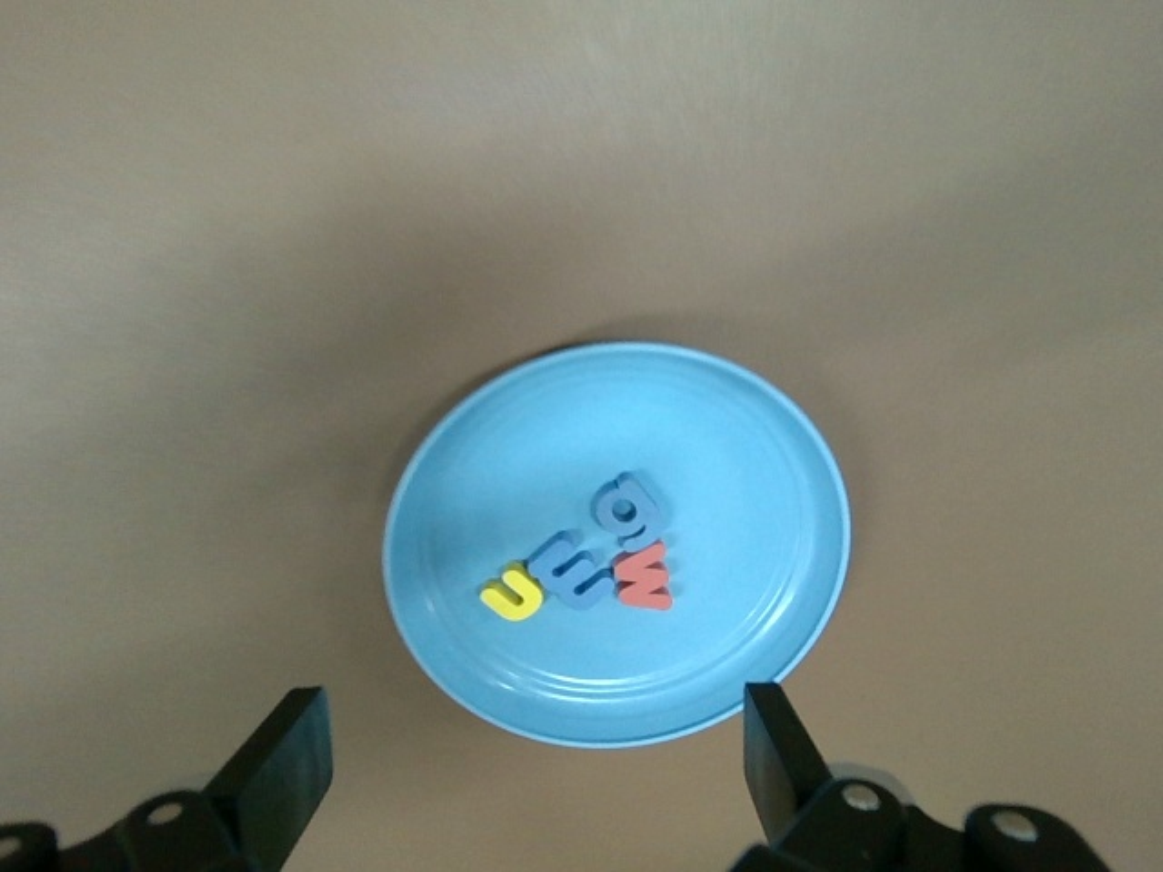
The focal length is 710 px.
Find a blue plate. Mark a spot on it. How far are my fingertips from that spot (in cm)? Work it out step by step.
Where the fingertips would meet: at (539, 694), depth ≈ 16.4 cm
Blue plate: at (736, 467), depth ≈ 30.4 cm
Forward = object depth - fingertip depth = 30.4 - 16.4 = 14.0 cm
Right of the fingertips ≈ 7.6 cm
Down from the fingertips ≈ -4.7 cm
Total distance = √(forward² + right² + down²) = √(14.0² + 7.6² + (-4.7)²) = 16.6 cm
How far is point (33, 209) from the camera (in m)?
0.254
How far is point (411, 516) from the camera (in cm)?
28.8
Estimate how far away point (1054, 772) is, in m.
0.394
